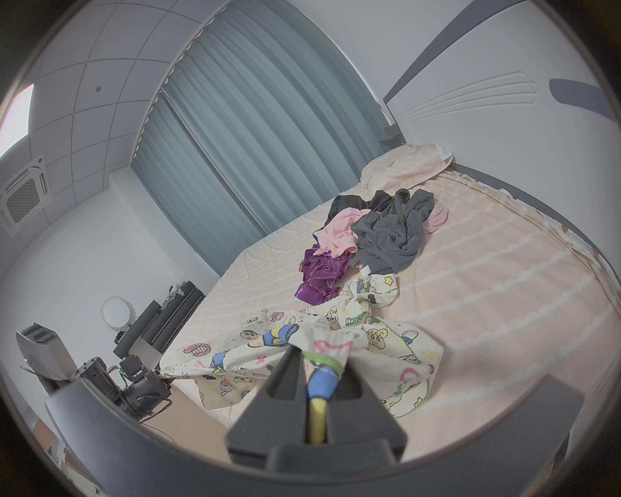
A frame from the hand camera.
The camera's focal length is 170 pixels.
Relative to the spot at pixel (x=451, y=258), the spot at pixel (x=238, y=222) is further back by 1.8 meters.
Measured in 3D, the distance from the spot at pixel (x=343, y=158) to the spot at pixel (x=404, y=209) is 1.2 meters.
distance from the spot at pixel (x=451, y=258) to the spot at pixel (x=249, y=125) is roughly 1.9 meters
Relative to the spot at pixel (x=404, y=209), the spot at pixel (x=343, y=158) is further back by 0.9 meters.
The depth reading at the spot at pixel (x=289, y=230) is 1.3 meters.
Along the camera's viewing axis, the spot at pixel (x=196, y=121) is 1.4 meters out.
